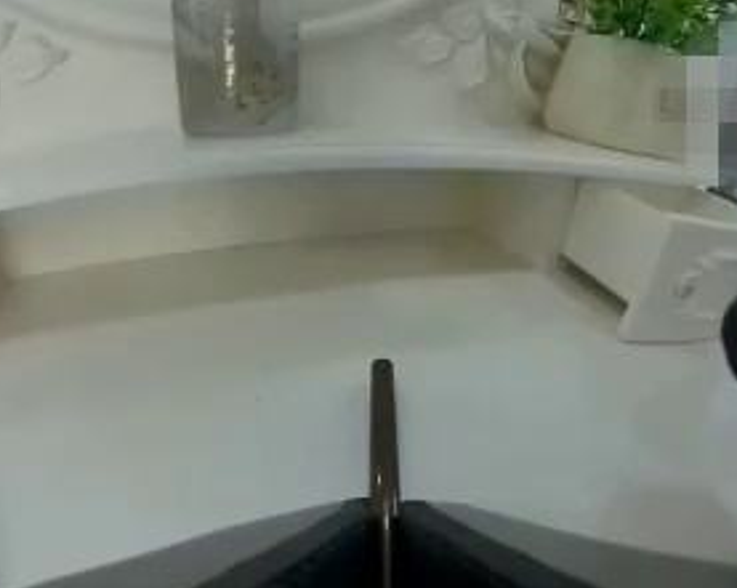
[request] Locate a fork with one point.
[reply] fork not visible
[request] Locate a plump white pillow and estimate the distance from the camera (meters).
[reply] not in the image
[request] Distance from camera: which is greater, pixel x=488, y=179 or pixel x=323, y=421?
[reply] pixel x=488, y=179
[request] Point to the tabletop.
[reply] x=118, y=416
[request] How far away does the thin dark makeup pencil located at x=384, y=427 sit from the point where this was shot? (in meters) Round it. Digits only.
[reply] 0.14
